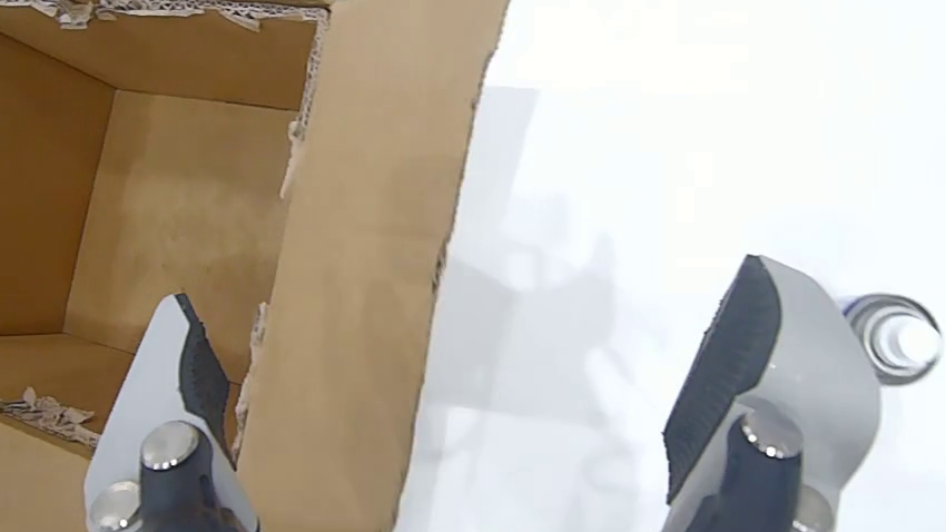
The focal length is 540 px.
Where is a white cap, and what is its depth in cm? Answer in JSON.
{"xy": [902, 340], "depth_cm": 22.3}
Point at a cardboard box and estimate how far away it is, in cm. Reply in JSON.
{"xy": [66, 136], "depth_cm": 41.6}
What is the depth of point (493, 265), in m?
0.378
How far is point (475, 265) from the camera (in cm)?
38.0
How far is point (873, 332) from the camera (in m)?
0.235
